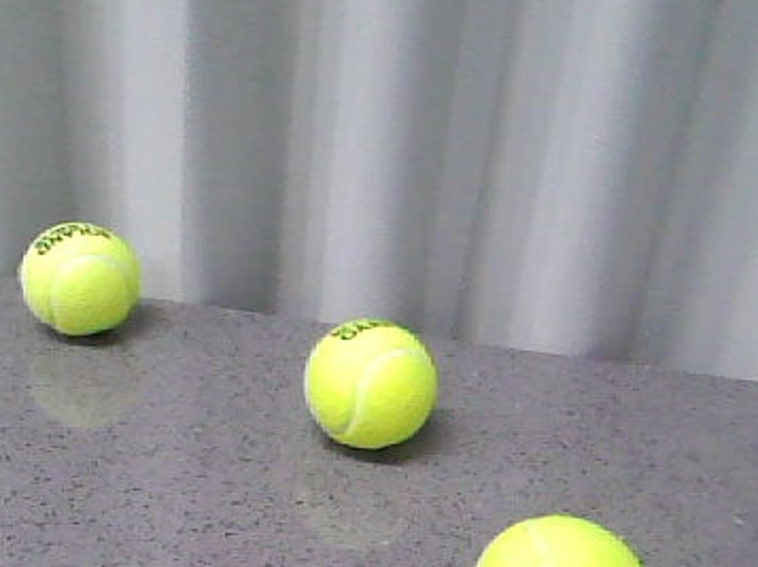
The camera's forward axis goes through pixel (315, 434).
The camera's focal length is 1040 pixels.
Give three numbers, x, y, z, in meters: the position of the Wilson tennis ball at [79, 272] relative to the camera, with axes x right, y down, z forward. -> (-0.135, -0.092, 0.599)
